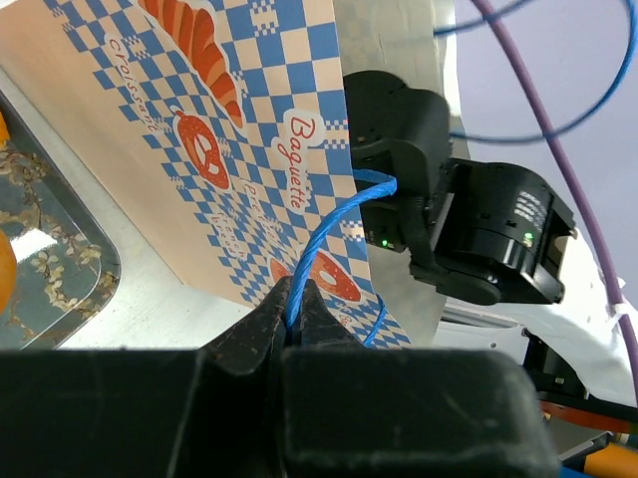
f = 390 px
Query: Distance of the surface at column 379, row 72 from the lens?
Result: About 0.208 m
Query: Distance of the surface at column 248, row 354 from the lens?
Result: About 0.078 m
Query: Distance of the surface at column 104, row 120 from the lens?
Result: About 0.266 m
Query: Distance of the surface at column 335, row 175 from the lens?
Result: About 0.181 m
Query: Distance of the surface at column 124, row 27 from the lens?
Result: About 0.189 m
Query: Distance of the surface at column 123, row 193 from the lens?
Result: About 0.344 m
